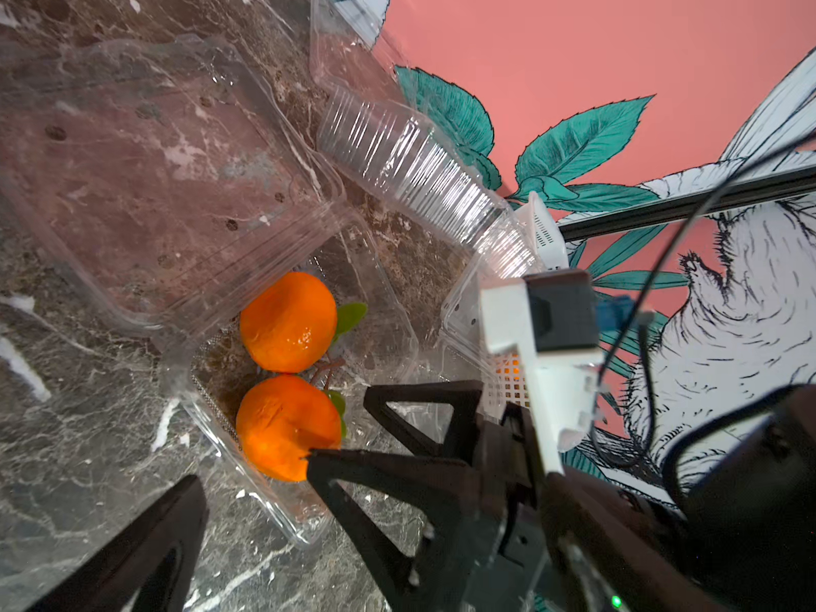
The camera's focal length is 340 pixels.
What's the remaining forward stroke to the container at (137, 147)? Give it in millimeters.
The container at (137, 147) is 148 millimeters ahead.
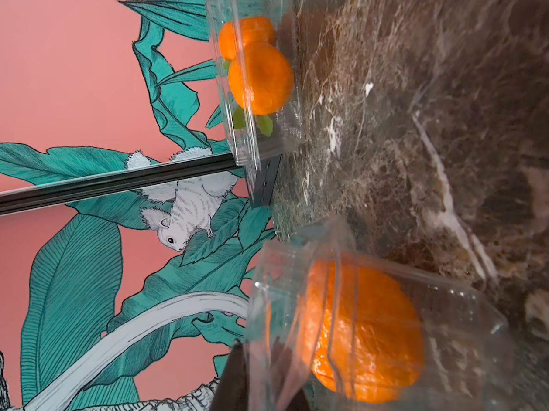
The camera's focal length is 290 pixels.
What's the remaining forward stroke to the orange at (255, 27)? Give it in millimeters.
The orange at (255, 27) is 258 millimeters ahead.
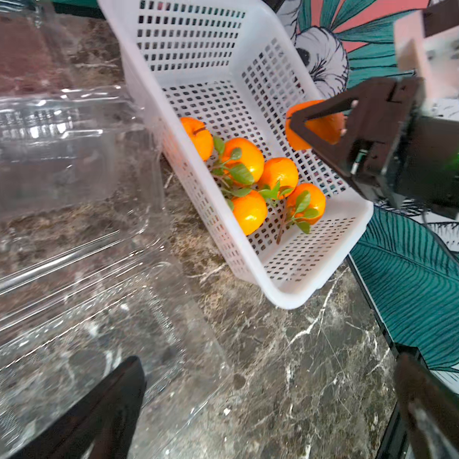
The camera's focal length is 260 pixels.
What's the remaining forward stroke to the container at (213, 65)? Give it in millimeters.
The container at (213, 65) is 403 millimeters ahead.
